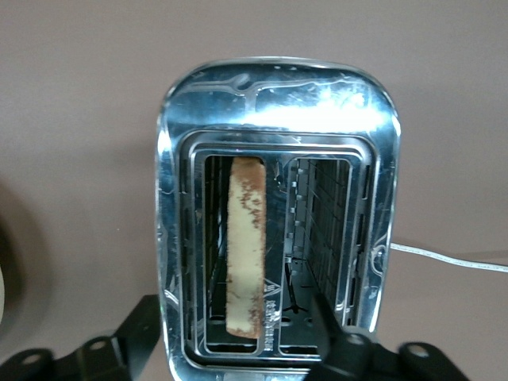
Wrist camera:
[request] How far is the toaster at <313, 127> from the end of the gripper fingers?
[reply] approx 108 millimeters
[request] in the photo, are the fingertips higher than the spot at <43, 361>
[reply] yes
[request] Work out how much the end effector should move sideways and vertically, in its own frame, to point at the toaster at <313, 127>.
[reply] right by 44 millimeters; up by 95 millimeters
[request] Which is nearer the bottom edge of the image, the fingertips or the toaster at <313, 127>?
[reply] the fingertips
